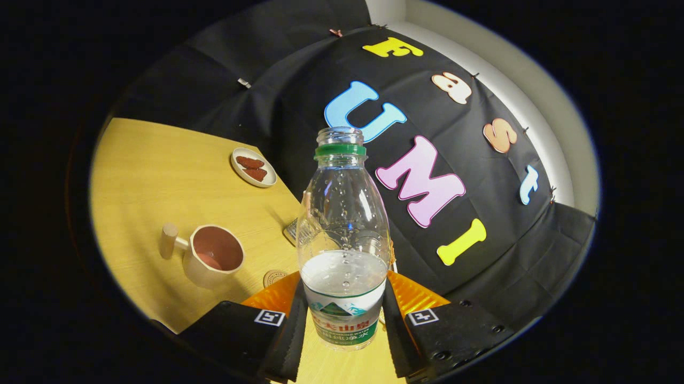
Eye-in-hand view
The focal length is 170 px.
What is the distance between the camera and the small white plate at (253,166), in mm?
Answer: 576 millimeters
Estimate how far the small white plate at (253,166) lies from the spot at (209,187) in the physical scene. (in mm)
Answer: 254 millimeters
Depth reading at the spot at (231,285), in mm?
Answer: 210 millimeters
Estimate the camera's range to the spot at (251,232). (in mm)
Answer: 366 millimeters
